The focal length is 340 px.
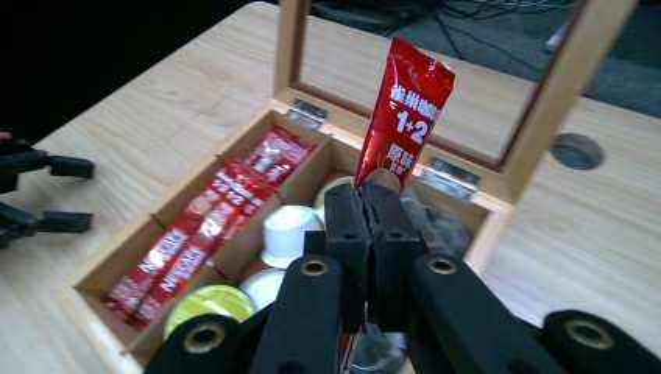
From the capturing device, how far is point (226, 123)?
41.8cm

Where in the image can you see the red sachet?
[404, 117]

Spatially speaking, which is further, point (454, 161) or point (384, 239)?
point (454, 161)

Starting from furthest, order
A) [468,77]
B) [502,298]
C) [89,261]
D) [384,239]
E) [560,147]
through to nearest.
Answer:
1. [468,77]
2. [560,147]
3. [502,298]
4. [89,261]
5. [384,239]

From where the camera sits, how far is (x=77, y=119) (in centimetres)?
45.9

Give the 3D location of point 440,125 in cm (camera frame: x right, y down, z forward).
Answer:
(12.3, -6.9, 37.8)

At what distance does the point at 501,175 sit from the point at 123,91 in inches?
19.78

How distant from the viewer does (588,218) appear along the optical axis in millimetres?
295

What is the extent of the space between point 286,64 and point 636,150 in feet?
1.148

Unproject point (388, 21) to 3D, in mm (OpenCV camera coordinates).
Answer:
(284, -800, 1627)

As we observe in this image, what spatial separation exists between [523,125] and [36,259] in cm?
44.5

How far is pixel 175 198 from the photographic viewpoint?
267 mm

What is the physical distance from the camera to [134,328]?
0.234 meters

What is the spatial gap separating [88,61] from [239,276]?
3.666 feet

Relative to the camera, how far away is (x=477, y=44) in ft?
4.850

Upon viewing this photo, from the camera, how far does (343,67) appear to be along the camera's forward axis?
45.8 cm

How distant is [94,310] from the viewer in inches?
8.67

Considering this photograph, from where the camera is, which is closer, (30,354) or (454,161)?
(454,161)
